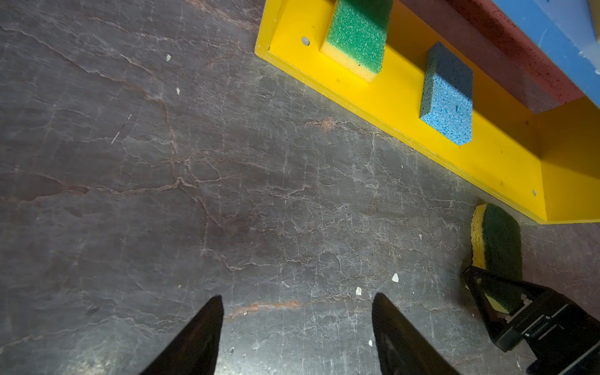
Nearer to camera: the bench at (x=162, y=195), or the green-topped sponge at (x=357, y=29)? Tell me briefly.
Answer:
The closer one is the bench.
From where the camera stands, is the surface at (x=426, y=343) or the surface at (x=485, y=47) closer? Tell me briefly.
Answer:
Closer: the surface at (x=426, y=343)
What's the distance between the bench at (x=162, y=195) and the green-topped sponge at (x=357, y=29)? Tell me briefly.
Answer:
244 mm
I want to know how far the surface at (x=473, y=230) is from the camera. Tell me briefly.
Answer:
Roughly 282 mm from the viewpoint.
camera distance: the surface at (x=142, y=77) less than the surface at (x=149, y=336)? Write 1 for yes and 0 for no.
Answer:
0
